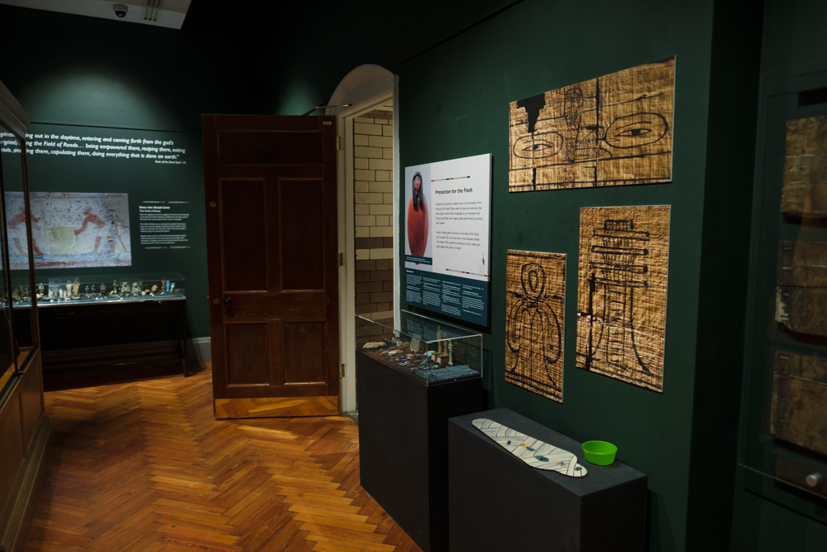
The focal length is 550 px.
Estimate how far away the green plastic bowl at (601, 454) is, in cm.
193.6
